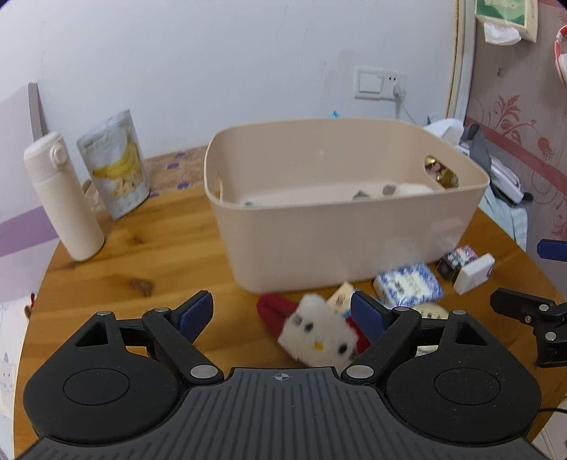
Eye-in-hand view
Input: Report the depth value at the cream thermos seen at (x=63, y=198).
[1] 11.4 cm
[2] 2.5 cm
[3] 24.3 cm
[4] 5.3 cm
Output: [3]
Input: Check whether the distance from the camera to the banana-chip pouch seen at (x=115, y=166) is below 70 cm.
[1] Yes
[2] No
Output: [1]
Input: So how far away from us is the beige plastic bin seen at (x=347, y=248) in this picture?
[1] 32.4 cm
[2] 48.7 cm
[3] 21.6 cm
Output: [3]
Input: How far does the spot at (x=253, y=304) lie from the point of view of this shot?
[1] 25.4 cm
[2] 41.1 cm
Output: [1]
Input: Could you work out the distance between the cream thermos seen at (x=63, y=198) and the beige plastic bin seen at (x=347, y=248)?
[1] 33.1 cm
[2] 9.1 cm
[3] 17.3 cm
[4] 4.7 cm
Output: [1]
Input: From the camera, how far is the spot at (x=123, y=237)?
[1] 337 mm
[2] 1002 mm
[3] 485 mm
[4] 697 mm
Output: [1]
